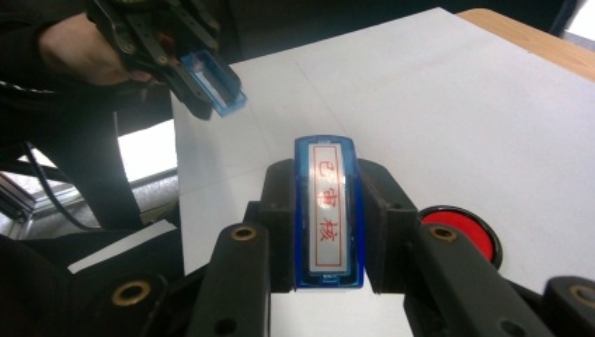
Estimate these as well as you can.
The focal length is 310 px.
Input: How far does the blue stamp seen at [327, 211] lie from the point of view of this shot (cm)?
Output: 8.9 centimeters
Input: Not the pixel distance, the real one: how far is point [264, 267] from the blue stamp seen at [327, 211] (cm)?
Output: 3.3 centimeters
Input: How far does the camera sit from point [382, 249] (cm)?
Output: 7.7 centimeters
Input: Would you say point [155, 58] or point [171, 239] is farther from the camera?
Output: point [171, 239]
